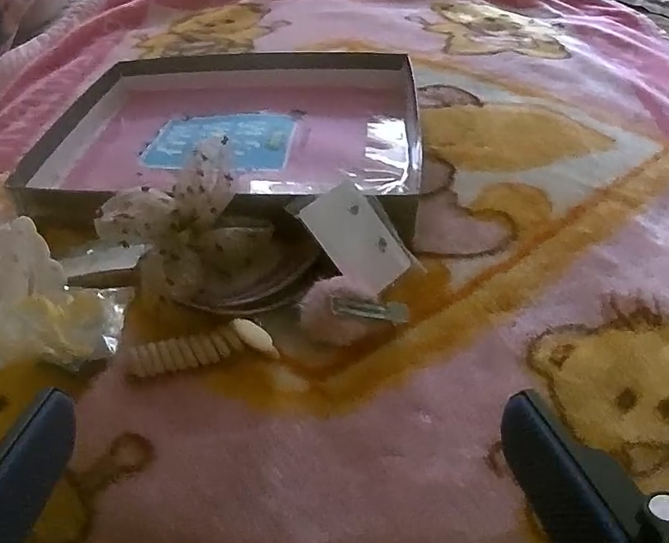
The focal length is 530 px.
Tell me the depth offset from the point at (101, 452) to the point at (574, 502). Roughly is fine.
-142 mm
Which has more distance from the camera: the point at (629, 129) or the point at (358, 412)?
the point at (629, 129)
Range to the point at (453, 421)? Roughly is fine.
239 mm
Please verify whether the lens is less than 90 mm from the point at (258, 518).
nope
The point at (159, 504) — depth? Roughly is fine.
209 mm
